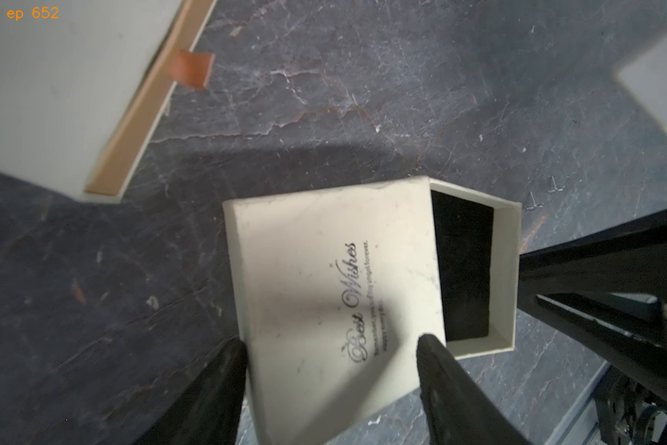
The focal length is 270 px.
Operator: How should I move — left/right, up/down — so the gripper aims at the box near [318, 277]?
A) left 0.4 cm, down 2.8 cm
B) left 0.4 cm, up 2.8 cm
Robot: B) left 0.4 cm, up 2.8 cm
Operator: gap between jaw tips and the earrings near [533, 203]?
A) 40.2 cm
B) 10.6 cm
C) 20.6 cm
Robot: C) 20.6 cm
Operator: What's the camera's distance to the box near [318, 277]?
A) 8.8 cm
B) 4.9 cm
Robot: A) 8.8 cm
